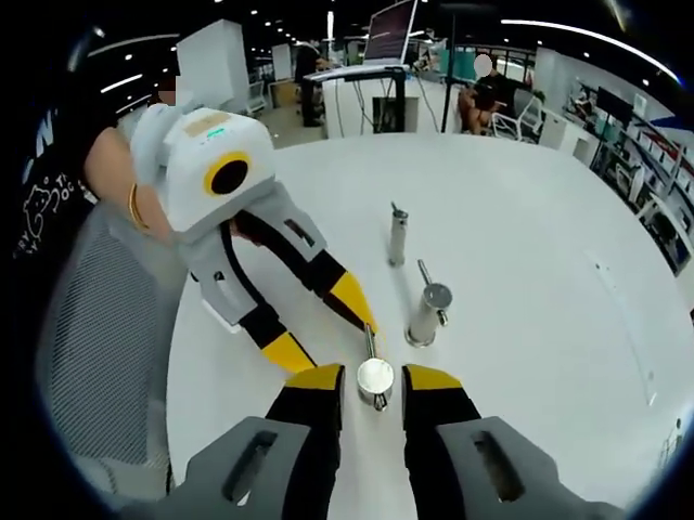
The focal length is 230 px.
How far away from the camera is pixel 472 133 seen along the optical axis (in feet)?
5.625

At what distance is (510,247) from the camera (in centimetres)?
24.6

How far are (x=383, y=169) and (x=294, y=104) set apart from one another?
480.0cm

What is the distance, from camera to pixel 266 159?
109 mm

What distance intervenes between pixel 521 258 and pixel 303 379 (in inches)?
10.63

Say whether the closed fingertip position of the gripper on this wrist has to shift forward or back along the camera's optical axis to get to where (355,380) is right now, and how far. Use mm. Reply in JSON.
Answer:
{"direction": "forward", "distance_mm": 38}

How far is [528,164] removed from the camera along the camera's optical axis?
42.3 cm

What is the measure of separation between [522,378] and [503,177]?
14.65 inches

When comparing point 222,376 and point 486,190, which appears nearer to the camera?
point 222,376

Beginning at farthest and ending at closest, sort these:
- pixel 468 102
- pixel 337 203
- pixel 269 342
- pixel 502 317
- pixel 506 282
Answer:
pixel 468 102 > pixel 337 203 > pixel 506 282 > pixel 502 317 > pixel 269 342

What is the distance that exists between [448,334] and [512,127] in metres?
2.414

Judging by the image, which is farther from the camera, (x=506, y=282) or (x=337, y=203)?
(x=337, y=203)

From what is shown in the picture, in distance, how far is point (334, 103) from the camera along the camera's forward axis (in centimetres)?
160.3

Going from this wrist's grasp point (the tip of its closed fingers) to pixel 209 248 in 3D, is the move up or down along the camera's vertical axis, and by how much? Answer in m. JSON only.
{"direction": "up", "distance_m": 0.072}

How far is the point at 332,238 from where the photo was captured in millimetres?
264

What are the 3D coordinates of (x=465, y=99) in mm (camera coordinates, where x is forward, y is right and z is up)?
(1536, 949, 1513)

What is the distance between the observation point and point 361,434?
135 mm

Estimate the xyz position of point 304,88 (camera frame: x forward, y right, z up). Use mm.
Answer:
(2669, -876, 2696)

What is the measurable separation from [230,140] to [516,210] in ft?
1.218

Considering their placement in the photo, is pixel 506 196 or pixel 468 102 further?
pixel 468 102

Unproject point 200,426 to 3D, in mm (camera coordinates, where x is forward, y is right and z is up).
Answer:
(127, -144, -144)

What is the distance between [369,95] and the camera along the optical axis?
1.553 m

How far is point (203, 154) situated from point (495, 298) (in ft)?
0.835

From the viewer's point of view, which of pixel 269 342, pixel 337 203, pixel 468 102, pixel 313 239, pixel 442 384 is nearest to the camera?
pixel 442 384

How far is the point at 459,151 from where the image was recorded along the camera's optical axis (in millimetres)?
431

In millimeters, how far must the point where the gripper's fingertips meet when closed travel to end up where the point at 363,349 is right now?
56

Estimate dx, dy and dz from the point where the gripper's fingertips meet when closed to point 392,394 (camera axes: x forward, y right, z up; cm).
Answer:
(3.0, 1.9, -3.8)
